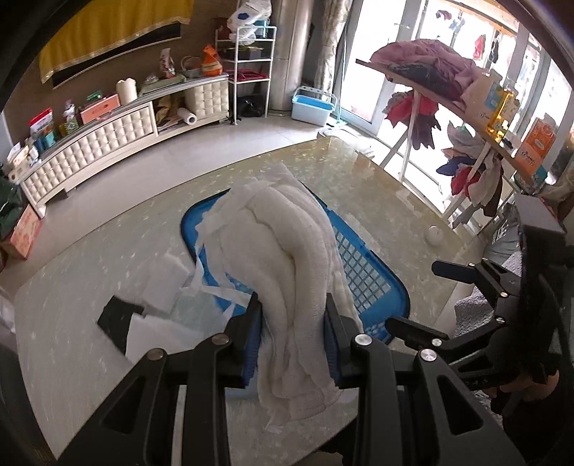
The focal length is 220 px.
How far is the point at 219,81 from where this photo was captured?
1.17m

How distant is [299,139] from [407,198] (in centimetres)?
110.6

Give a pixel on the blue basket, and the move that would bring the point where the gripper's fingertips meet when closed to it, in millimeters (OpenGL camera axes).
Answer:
[362, 272], offset (94, -6, -139)

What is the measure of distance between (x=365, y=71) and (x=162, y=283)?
2003 millimetres

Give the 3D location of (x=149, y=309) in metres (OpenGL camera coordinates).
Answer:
(-0.225, -0.109, -0.286)

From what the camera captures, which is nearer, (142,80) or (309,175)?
(309,175)

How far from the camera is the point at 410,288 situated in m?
0.37

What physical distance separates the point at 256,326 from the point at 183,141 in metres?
1.57

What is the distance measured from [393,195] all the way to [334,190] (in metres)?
0.17

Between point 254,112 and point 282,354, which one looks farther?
point 254,112

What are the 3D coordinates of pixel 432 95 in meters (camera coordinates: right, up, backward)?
(0.379, 0.388, -0.397)

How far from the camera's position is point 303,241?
10.4 cm

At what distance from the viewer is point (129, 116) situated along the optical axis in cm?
91.6

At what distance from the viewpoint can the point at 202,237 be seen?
0.13 metres

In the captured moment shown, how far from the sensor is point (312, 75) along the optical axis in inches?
59.52

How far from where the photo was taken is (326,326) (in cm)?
9.1

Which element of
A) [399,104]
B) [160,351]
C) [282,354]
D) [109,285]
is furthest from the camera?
[399,104]

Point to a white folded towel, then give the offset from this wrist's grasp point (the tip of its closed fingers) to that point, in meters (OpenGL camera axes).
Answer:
[290,244], offset (0.001, 0.033, 0.024)

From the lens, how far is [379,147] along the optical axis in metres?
1.55
